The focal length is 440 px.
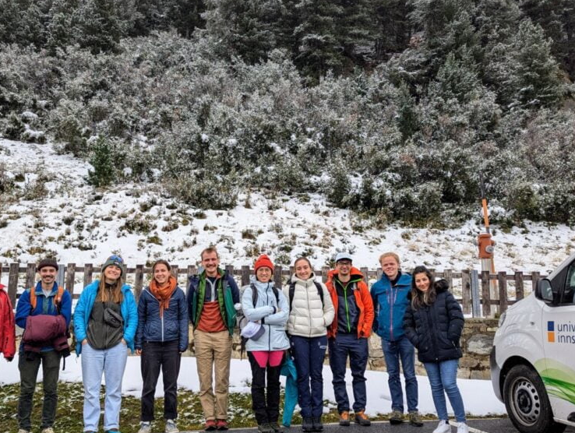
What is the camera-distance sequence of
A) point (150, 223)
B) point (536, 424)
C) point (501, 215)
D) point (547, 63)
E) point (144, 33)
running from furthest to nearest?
point (144, 33) > point (547, 63) > point (501, 215) > point (150, 223) > point (536, 424)

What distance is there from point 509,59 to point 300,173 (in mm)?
19716

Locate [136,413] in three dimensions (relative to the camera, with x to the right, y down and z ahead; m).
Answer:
(-1.96, 2.56, 5.43)

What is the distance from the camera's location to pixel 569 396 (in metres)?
3.93

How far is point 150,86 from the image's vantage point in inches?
1052

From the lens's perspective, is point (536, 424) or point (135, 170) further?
point (135, 170)

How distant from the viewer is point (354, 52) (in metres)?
36.8

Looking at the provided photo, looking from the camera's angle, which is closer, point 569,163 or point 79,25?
point 569,163

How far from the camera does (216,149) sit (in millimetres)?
19627

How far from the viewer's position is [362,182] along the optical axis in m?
18.0

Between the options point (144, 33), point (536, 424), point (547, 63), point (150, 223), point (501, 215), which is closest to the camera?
point (536, 424)

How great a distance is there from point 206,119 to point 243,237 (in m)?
9.52

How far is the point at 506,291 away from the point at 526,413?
5216 millimetres

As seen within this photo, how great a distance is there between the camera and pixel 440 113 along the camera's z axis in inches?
997

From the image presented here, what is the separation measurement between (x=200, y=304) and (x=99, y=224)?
11.0m

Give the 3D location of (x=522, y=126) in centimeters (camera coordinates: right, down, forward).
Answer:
(1320, -500, 2618)

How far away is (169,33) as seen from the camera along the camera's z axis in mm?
39244

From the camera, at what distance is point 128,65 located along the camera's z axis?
1125 inches

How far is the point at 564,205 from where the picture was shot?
1793cm

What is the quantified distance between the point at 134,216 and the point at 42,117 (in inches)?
564

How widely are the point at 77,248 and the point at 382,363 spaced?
32.8 ft

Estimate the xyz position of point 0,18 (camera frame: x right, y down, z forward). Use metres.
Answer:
(-26.61, -18.30, 40.23)

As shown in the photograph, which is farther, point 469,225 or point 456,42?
point 456,42
